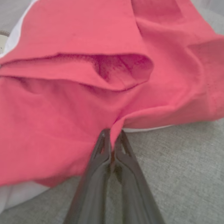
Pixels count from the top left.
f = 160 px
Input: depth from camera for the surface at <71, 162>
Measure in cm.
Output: 8.5
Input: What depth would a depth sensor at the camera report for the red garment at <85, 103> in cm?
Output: 9.6
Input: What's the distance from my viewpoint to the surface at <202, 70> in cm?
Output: 9.9
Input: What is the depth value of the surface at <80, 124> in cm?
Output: 9.9
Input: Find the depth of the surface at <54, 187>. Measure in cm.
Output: 9.0
